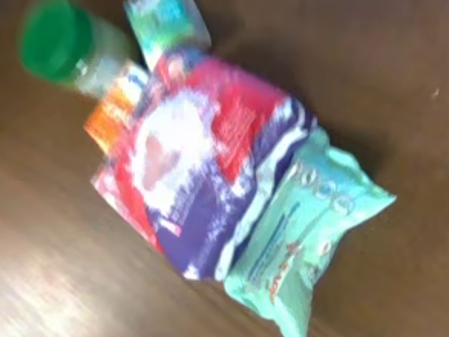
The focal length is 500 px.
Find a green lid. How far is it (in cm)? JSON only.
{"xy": [58, 32], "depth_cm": 39.9}
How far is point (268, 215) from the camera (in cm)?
31.7
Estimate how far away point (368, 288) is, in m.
0.311
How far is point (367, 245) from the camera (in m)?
0.316
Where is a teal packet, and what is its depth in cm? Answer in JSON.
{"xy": [327, 199], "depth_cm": 29.1}
